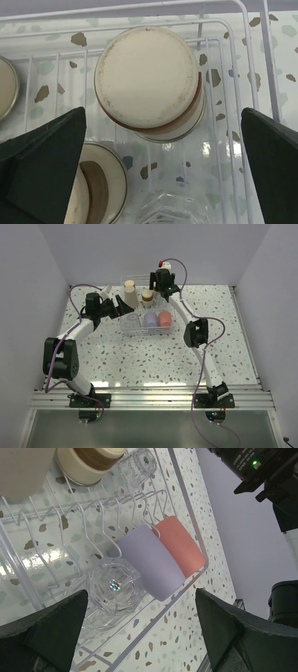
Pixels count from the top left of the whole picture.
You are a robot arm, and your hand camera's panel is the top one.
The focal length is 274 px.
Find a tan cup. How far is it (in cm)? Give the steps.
Pixel: (147, 85)
Edges: (129, 129), (178, 35)
Span in pixels = √((178 - 129)² + (129 - 35)²) = 106 px
Physical span ≈ 6.5 cm
Depth = focal length × physical span / span in pixels = 274 × 6.5 / 106 = 16.8 cm
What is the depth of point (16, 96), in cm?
26.7
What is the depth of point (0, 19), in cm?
27.3
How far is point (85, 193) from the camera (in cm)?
15.6
